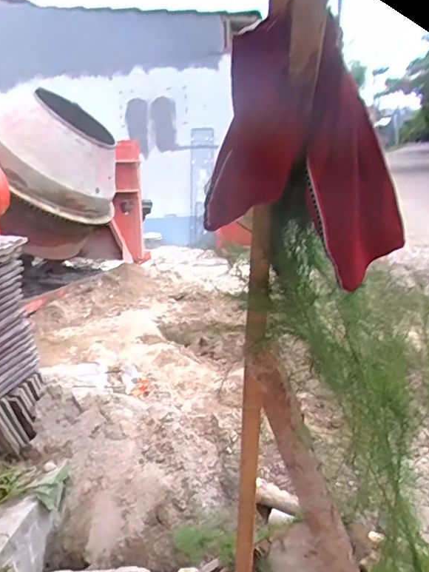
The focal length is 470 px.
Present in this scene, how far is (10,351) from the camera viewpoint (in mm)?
1629

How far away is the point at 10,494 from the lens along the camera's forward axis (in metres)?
1.440

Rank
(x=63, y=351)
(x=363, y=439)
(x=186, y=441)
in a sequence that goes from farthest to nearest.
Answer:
1. (x=63, y=351)
2. (x=186, y=441)
3. (x=363, y=439)

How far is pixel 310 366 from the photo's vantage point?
0.851m

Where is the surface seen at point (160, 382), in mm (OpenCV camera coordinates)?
(-210, 376, 1827)

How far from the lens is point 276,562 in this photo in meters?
1.109

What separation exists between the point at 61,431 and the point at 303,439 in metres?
1.054

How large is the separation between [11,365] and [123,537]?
2.211 feet

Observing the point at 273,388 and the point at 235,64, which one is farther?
the point at 273,388

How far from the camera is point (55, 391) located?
1716 mm

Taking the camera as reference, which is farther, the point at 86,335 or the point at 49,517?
the point at 86,335

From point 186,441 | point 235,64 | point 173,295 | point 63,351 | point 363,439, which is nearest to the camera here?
point 235,64

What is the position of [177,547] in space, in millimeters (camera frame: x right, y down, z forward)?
(-110, 772, 1387)

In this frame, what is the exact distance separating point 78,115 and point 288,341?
6.770 ft

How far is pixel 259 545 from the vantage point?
111.1 centimetres

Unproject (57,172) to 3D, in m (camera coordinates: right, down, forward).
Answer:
(-0.802, -0.582, 2.415)

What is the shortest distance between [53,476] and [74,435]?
190 mm

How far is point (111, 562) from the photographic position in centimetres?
138.4

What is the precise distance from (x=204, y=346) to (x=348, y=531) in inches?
58.65

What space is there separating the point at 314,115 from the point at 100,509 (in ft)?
4.459

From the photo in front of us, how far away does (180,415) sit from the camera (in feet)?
5.461

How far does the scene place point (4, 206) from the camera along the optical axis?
2191mm

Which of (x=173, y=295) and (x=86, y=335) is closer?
(x=86, y=335)
